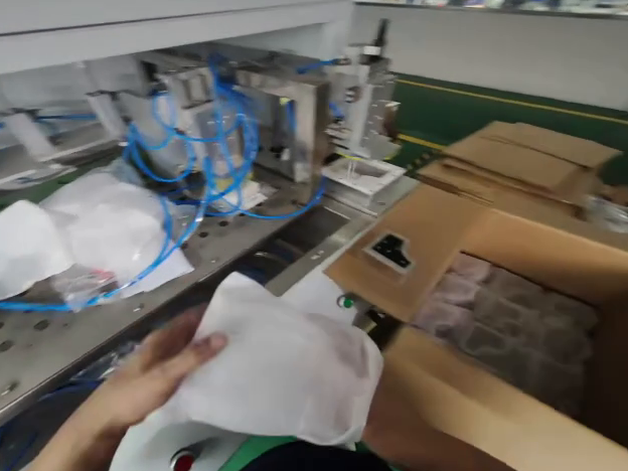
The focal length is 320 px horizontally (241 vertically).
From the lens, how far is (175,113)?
0.49 m

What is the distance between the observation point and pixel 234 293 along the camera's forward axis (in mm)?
335

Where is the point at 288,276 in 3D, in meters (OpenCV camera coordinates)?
(-0.052, 0.102, 0.636)

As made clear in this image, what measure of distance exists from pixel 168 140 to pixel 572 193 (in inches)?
94.47

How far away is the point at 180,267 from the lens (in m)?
0.58

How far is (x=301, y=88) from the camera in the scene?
44.3cm

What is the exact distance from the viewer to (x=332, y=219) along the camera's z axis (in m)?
0.82

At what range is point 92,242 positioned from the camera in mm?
551

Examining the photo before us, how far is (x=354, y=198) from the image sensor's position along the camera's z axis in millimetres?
787

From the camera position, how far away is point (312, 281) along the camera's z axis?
0.63m

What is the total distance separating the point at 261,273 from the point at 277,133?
0.54 m

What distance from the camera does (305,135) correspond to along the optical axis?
1.739ft

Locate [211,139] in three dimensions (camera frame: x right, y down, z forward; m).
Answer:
(-0.191, -0.234, 0.544)

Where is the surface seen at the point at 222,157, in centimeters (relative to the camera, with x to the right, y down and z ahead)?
(-18.1, -20.2, 58.3)
